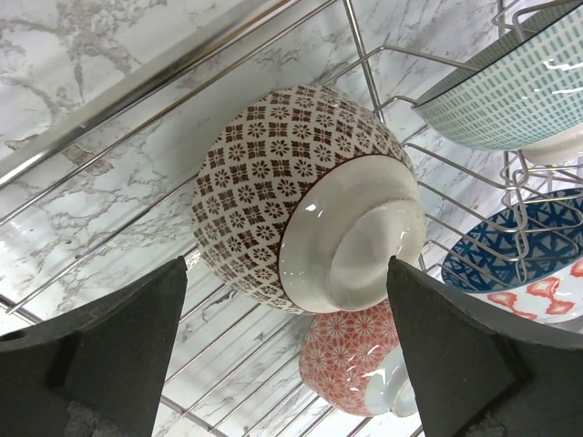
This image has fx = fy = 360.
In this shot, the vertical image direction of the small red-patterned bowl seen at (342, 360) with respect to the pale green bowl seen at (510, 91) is down.
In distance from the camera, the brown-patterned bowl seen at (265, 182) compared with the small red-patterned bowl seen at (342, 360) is closer.
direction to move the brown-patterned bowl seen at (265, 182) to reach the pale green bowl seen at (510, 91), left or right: right
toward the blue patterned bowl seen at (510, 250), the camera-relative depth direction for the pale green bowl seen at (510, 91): farther
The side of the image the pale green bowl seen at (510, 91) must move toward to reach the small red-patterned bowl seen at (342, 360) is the left.
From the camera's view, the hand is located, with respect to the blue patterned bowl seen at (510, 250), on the left.
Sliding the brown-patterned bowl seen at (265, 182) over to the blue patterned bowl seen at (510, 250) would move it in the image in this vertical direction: down.
